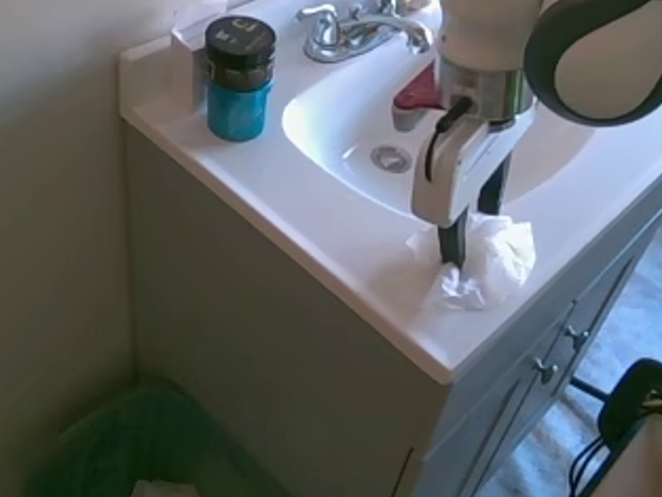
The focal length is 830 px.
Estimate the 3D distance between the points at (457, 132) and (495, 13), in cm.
10.3
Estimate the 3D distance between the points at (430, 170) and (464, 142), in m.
0.036
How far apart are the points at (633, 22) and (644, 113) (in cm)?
6.7
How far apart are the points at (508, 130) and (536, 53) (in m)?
0.191
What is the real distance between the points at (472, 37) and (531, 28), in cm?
4.6
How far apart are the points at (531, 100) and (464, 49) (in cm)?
7.9
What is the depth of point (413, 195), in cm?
69.0
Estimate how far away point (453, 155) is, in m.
0.659
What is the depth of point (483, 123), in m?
0.689
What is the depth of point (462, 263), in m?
0.781
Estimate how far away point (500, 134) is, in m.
0.733
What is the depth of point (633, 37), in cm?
52.4
